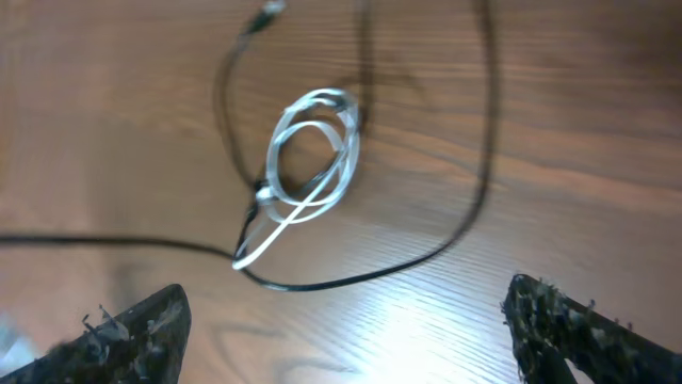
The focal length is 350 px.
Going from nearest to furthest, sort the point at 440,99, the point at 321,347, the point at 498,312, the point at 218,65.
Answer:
the point at 498,312 → the point at 440,99 → the point at 321,347 → the point at 218,65

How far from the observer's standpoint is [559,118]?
0.231 m

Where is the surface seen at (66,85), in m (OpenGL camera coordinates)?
(-0.473, 0.182, -0.597)

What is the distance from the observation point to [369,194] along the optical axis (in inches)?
11.83

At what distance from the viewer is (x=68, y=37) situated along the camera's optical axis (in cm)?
59.8

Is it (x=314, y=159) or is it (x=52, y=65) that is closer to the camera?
(x=314, y=159)

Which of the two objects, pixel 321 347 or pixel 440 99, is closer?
pixel 440 99

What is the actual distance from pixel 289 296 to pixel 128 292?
0.949 feet

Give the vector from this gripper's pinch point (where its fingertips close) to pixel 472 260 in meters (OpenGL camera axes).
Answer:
(0.101, -0.017, -0.162)

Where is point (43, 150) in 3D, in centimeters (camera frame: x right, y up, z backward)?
(-54.9, 7.4, -63.8)

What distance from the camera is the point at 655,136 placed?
0.206 metres

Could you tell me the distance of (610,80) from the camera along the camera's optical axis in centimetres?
21.8

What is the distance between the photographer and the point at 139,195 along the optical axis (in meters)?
0.477

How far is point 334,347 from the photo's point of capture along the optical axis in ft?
1.030

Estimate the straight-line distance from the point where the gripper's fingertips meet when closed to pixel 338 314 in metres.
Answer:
0.231

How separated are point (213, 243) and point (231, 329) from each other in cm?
9.7

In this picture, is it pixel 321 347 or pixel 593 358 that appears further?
pixel 321 347

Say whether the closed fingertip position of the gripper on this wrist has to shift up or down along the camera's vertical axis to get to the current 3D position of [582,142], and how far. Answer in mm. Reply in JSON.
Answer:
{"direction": "up", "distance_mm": 66}

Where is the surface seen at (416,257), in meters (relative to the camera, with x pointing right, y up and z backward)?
(0.063, -0.054, -0.278)

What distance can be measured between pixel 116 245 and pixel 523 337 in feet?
1.829

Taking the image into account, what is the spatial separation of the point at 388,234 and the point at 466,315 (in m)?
0.085

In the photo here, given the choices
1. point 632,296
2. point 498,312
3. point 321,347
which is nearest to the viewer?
point 632,296

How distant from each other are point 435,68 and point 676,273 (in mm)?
202

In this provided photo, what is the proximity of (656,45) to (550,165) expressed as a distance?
90mm

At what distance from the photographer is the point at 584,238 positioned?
0.222 metres

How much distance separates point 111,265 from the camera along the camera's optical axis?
509 mm

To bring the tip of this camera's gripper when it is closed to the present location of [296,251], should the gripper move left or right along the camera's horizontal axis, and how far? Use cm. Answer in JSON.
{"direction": "left", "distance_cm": 4.0}
